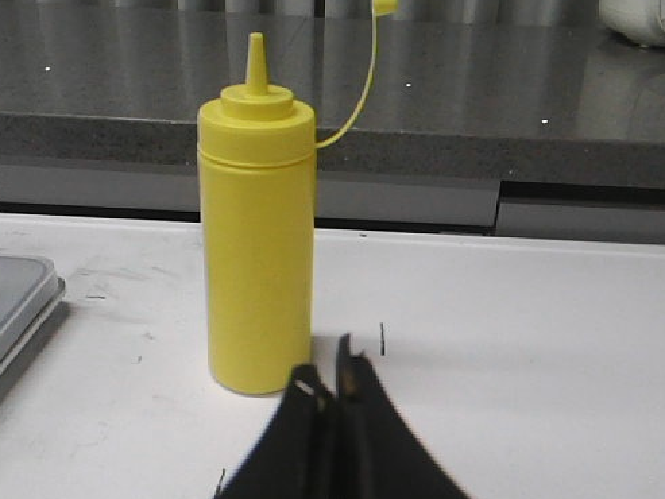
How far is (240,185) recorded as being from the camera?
0.33 metres

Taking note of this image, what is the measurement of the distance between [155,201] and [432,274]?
258mm

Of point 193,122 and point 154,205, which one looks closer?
point 193,122

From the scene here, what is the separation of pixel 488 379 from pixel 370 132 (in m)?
0.23

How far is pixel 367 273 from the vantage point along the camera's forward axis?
534 millimetres

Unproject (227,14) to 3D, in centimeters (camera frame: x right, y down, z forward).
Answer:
(-17.4, -38.9, 108.9)

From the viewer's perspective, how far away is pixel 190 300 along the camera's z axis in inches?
19.26

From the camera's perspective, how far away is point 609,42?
0.98m

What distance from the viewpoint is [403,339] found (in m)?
0.46

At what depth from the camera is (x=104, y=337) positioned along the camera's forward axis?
443 mm

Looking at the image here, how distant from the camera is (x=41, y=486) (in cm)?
33.1

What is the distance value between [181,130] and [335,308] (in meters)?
0.20

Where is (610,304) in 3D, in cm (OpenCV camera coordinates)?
(21.0, 4.1, 50.9)

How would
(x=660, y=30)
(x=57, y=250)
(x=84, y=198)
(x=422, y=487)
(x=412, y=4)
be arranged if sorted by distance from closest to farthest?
(x=422, y=487)
(x=57, y=250)
(x=84, y=198)
(x=660, y=30)
(x=412, y=4)

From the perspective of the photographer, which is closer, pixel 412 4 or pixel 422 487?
pixel 422 487

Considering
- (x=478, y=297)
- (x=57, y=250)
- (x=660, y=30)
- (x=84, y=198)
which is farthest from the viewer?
(x=660, y=30)

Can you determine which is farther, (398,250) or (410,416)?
(398,250)

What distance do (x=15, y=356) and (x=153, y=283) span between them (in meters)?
0.12

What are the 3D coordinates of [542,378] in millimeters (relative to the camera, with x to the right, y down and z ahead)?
(133, 81, 426)

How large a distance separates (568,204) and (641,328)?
0.488 feet

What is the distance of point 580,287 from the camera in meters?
0.53

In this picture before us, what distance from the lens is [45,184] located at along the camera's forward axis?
598 mm

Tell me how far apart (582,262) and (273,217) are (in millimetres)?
331
